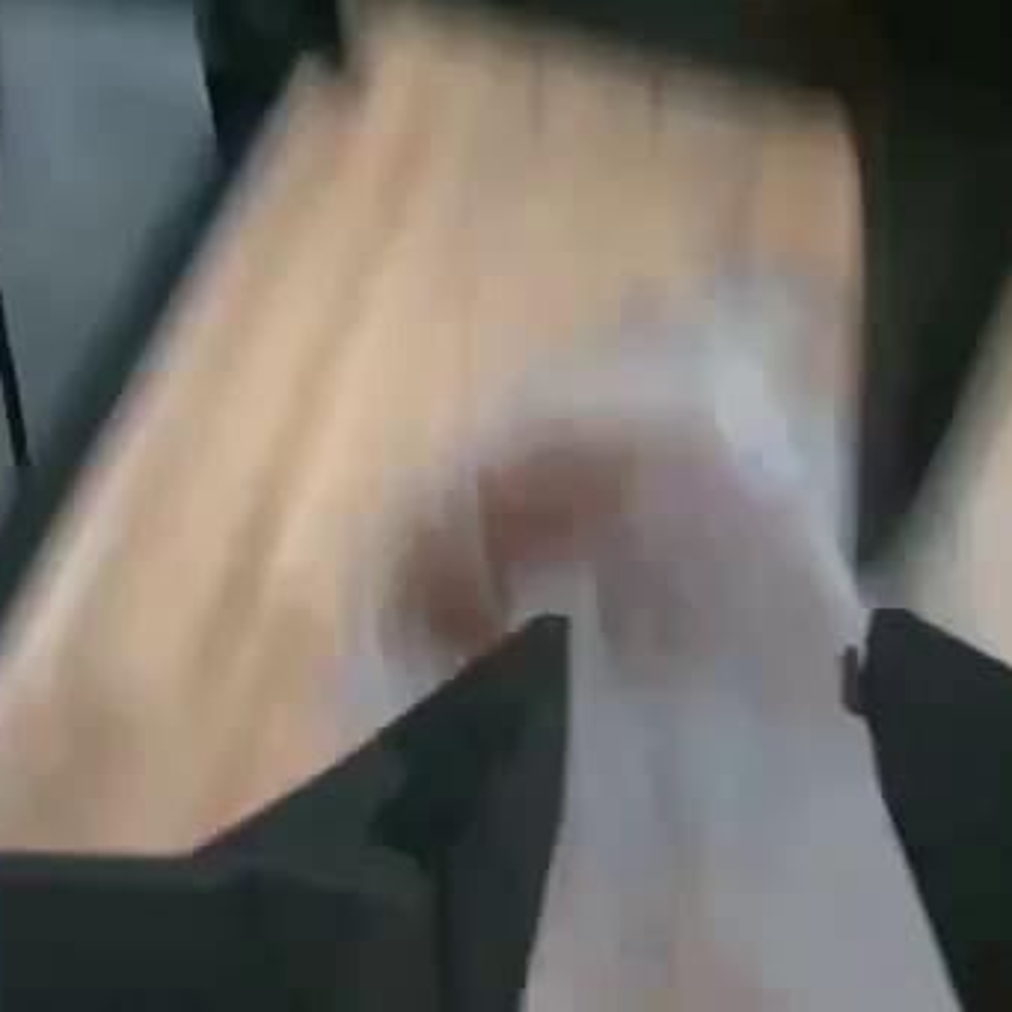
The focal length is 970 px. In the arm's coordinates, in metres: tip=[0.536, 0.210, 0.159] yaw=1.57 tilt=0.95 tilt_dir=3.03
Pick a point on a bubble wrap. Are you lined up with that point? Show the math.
Bubble wrap: pixel (692, 565)
Where the gripper would land, going straight down: (556, 899)
Offset right in the picture ≈ 0.037 m
Offset up in the picture ≈ 0.094 m
Picture right, in the arm's axes = (cos(yaw), sin(yaw)) = (cos(1.57), sin(1.57)) = (0.001, 1.000)
Picture up, in the arm's axes = (-sin(yaw), cos(yaw)) = (-1.000, 0.001)
Move = offset right * picture right + offset up * picture up = 0.037 * (0.001, 1.000) + 0.094 * (-1.000, 0.001) = (-0.094, 0.037) m
Target = tip + move = (0.536, 0.210) + (-0.094, 0.037) = (0.442, 0.247) m
Length of the move = sqrt((-0.094)^2 + 0.037^2) = 0.101 m
Lined up (within 0.02 m)? 0.101 >= 0.02, so no
